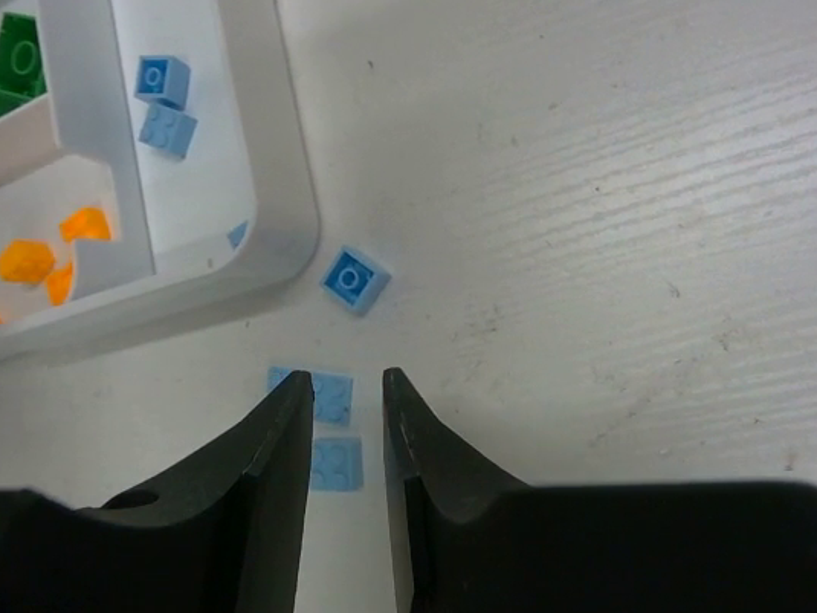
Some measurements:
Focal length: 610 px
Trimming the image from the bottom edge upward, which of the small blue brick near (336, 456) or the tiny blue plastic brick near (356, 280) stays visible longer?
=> the tiny blue plastic brick
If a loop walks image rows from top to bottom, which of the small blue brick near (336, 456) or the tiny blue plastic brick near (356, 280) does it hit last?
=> the small blue brick
